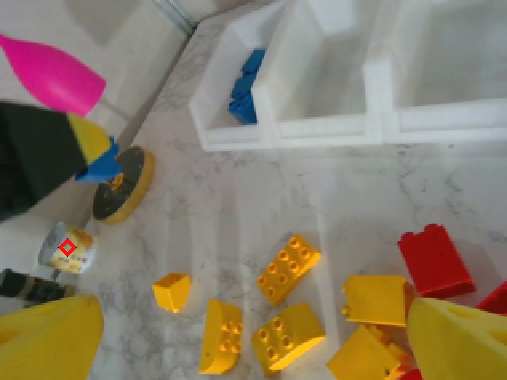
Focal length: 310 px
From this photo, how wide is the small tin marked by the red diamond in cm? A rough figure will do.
9 cm

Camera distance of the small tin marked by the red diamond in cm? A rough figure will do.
50 cm

